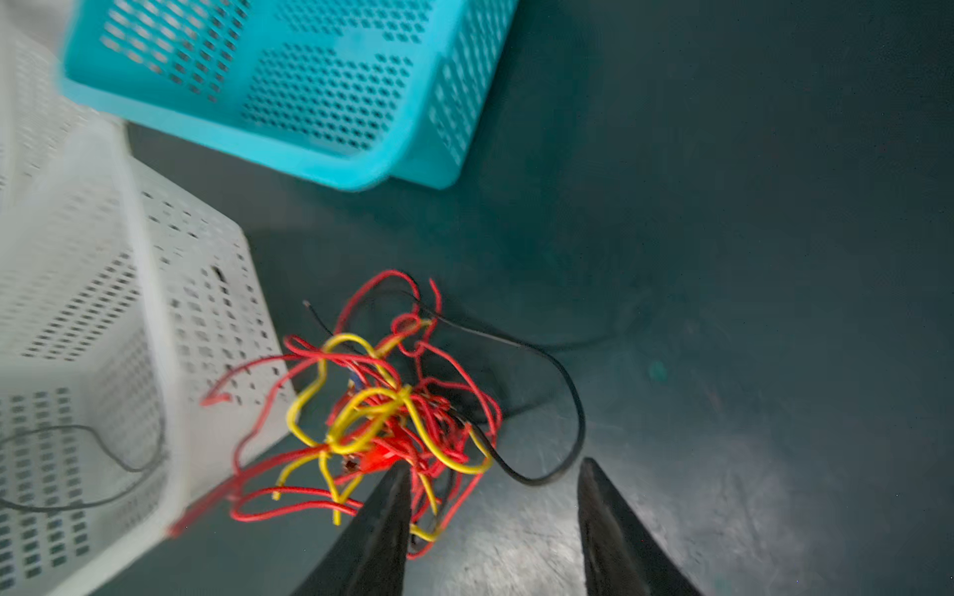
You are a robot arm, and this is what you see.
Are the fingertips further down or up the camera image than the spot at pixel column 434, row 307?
down
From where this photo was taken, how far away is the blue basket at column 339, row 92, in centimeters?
30.3 cm
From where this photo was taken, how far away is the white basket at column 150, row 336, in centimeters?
18.4 cm
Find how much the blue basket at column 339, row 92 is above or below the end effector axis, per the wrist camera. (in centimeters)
up: 10.3 cm
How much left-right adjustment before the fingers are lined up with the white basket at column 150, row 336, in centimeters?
left: 18.7 cm
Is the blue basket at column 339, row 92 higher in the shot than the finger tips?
yes
